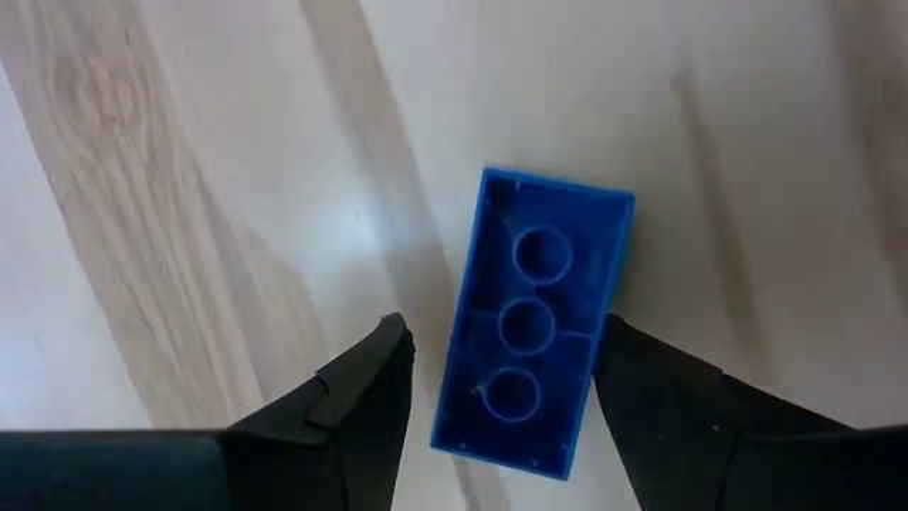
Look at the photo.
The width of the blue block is 3.0 cm.
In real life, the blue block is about 6.2 cm long.
